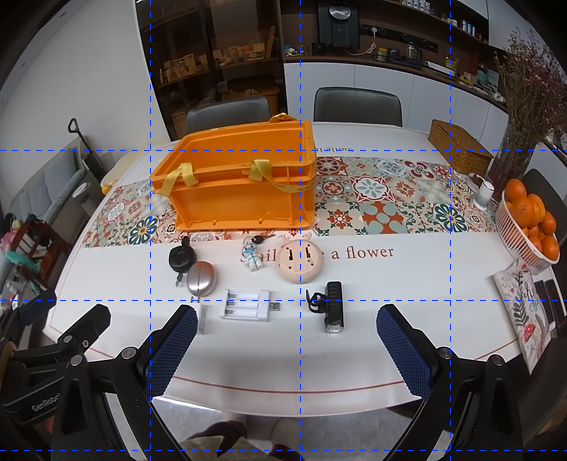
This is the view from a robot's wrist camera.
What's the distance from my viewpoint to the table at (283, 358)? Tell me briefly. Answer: Roughly 0.271 m.
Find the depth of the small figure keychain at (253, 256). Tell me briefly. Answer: 0.360 m from the camera.
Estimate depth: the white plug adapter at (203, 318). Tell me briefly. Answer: Looks like 0.313 m.
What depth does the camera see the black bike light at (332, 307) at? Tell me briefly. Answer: Roughly 0.287 m.
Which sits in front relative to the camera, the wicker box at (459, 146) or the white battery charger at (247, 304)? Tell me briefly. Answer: Should be the white battery charger.
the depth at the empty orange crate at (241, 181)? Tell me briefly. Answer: 0.328 m from the camera.
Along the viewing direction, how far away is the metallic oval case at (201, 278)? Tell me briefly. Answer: Close to 0.330 m.
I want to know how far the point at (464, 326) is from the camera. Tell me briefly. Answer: 0.257 m or so.
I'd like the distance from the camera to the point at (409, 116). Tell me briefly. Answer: 1.066 m from the camera.
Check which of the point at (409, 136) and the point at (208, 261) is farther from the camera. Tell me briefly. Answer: It's the point at (409, 136).
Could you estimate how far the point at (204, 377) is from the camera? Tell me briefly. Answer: Roughly 0.256 m.
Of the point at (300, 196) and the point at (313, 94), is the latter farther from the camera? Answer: Yes.
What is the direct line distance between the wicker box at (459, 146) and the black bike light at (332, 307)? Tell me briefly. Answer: 0.653 m
